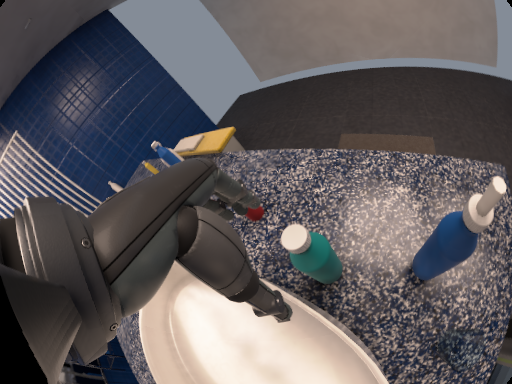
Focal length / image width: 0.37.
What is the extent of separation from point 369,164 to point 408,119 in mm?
1570

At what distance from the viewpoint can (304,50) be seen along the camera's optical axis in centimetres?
253.5

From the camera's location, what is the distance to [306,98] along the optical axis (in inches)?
91.37

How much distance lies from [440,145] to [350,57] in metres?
2.183

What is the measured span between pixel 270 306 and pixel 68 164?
2.245 metres

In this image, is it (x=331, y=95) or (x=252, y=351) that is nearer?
(x=252, y=351)

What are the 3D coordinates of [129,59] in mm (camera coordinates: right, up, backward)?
(-1491, 1562, -1503)

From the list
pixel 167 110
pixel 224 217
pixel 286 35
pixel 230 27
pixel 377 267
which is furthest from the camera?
pixel 230 27

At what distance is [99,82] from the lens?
4.337 ft

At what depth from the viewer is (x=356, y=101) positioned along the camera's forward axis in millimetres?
1788

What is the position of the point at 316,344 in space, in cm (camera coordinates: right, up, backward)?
(11.3, -28.4, -26.2)

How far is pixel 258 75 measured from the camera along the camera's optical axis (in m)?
3.442

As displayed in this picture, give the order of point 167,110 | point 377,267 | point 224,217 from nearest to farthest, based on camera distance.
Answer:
1. point 224,217
2. point 377,267
3. point 167,110

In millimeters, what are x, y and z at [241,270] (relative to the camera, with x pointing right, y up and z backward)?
(-8, -43, -98)

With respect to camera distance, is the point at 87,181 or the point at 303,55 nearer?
the point at 87,181

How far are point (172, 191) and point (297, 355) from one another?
15.04 inches

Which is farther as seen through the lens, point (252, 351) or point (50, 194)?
point (50, 194)

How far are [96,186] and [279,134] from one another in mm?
2165

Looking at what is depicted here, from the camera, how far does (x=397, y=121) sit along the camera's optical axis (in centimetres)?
136.1

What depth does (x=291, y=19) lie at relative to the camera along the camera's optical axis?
6.841 ft

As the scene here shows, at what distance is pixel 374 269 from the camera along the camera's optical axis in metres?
0.297

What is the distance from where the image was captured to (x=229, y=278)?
9.4 centimetres

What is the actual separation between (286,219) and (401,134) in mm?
1558
